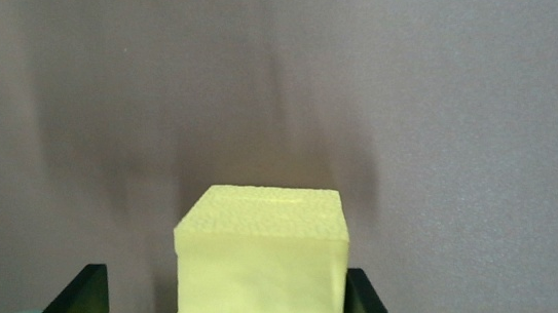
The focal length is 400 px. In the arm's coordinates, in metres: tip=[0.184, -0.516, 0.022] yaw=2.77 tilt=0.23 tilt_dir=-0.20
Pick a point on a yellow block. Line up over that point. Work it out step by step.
Yellow block: at (262, 251)
Where the gripper would land: (225, 288)
Gap right in the picture ≈ 0.022 m
Gap up in the picture ≈ 0.029 m
Picture right, in the arm's axes = (cos(yaw), sin(yaw)) = (cos(2.77), sin(2.77)) = (-0.932, 0.363)
Picture up, in the arm's axes = (-sin(yaw), cos(yaw)) = (-0.363, -0.932)
Move = gap right × picture right + gap up × picture up = 0.022 × (-0.932, 0.363) + 0.029 × (-0.363, -0.932) = (-0.031, -0.019) m
New position = tip + move = (0.184, -0.516) + (-0.031, -0.019) = (0.153, -0.535) m
Length of the move = √((-0.031)² + (-0.019)²) = 0.036 m
Lined up before the move (within 0.02 m)? 0.036 ≥ 0.02, so no
